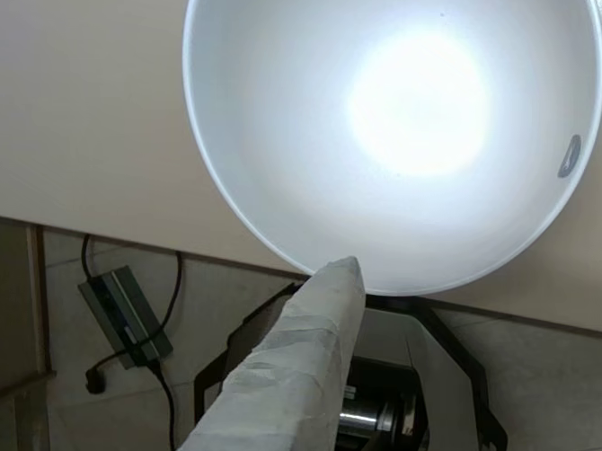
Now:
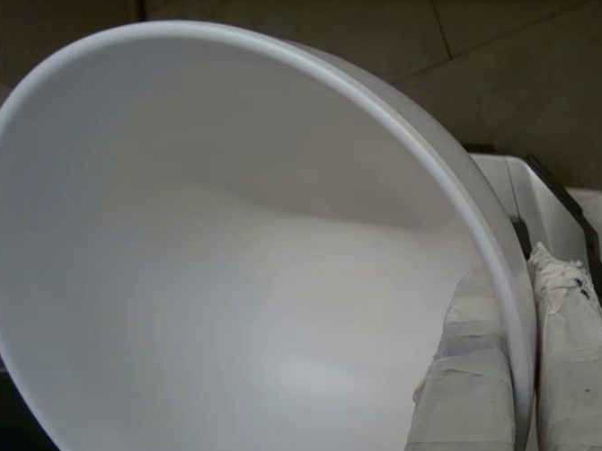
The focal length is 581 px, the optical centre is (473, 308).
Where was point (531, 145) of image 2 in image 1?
hidden
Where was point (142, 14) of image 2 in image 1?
hidden
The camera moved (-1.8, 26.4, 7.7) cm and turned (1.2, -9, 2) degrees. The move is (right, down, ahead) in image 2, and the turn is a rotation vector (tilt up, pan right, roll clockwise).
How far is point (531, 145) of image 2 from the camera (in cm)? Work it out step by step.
Same point in image 1: hidden, so can't triangulate
Depth by eye ≈ 111.5 cm
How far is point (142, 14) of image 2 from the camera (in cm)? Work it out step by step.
Same point in image 1: hidden, so can't triangulate
Depth by eye ≈ 118.8 cm
